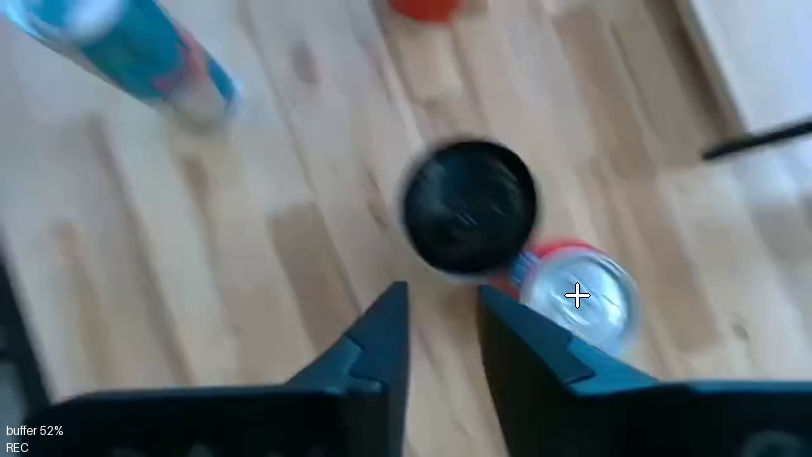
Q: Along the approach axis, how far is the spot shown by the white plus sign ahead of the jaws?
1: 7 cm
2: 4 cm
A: 1
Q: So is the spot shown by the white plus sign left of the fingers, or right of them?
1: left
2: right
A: 2
